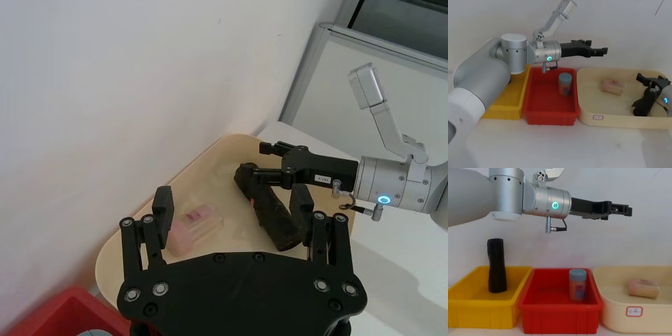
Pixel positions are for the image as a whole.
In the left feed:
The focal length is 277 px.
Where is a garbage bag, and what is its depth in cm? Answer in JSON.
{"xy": [274, 216], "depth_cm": 42.4}
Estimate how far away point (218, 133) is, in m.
0.459
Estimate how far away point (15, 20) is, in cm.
14.2
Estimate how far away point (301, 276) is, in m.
0.103
